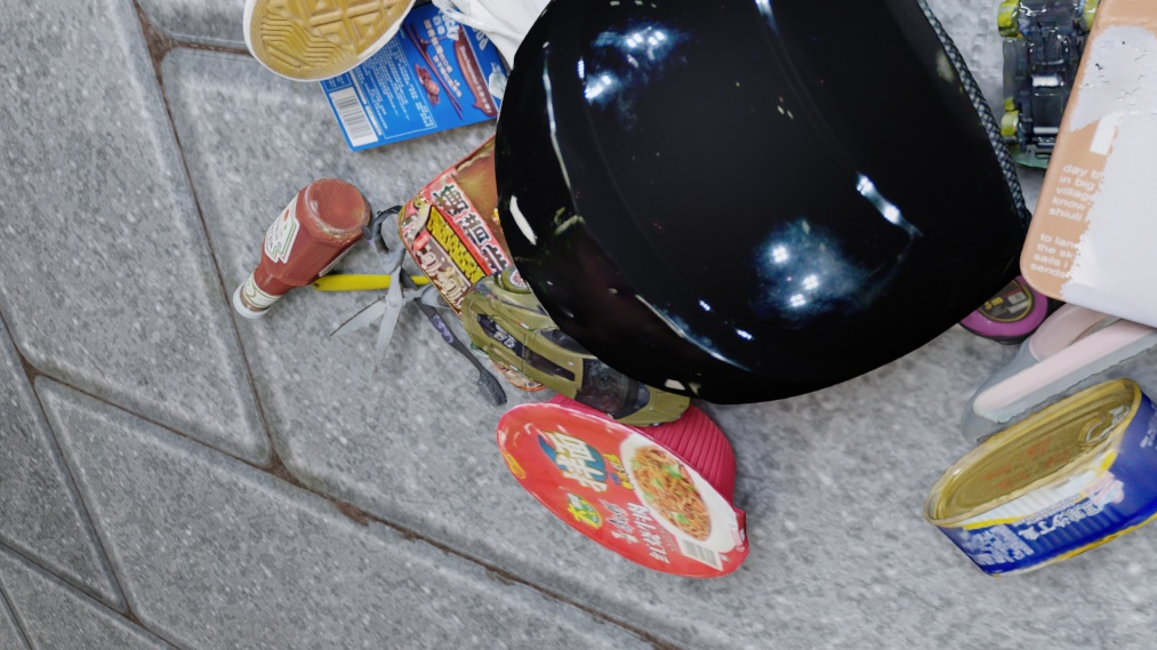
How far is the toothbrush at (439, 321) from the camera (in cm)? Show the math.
Edges: (381, 211), (497, 406)
Physical span parallel to the image plane ≈ 18.2 cm
Apparent span = √((497 − 381)² + (406 − 211)²) = 227 px
Focal length ≈ 1050 px
Distance = focal length × physical span / apparent span = 1050 × 18.2 / 227 = 84.2 cm
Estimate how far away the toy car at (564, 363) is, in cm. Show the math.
Edges: (477, 281), (666, 423)
Physical span parallel to the image plane ≈ 14.6 cm
Apparent span = √((666 − 477)² + (423 − 281)²) = 236 px
Distance = focal length × physical span / apparent span = 1050 × 14.6 / 236 = 65.0 cm
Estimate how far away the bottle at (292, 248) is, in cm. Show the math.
Edges: (234, 309), (358, 189)
Physical span parallel to the image plane ≈ 14.7 cm
Apparent span = √((358 − 234)² + (309 − 189)²) = 173 px
Distance = focal length × physical span / apparent span = 1050 × 14.7 / 173 = 89.2 cm
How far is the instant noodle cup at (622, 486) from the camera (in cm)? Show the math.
Edges: (498, 449), (736, 471)
Physical span parallel to the image plane ≈ 16.9 cm
Apparent span = √((736 − 498)² + (471 − 449)²) = 239 px
Distance = focal length × physical span / apparent span = 1050 × 16.9 / 239 = 74.2 cm
